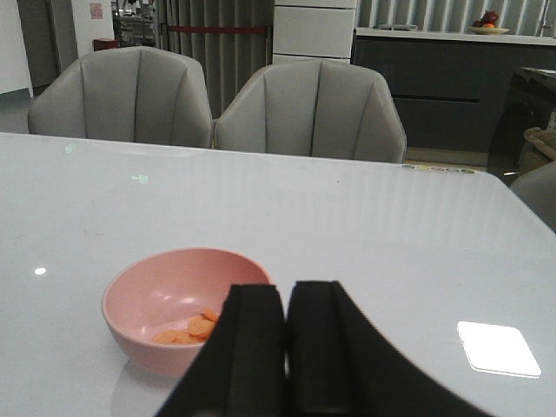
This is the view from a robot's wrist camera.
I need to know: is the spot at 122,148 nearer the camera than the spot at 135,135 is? Yes
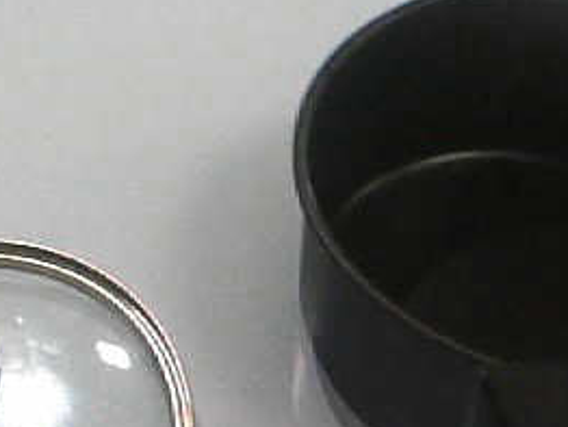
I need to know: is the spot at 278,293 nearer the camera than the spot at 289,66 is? Yes
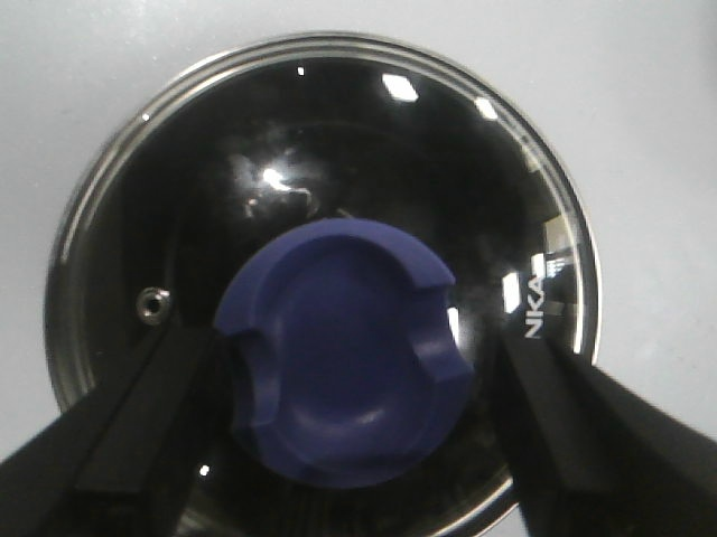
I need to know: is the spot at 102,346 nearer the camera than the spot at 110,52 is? Yes
